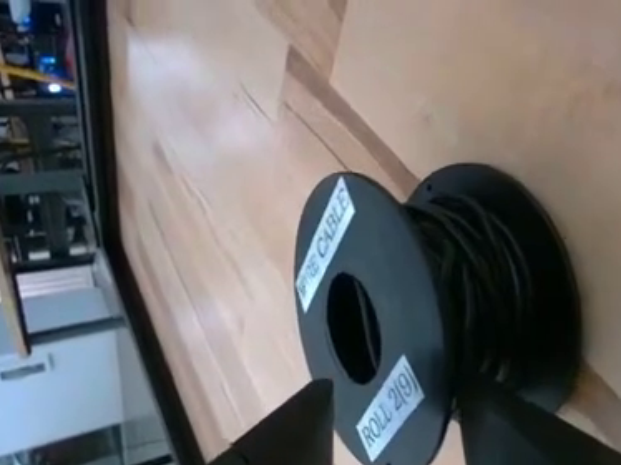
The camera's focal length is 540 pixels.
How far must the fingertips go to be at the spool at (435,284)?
Around 2.5 centimetres, I'd say.
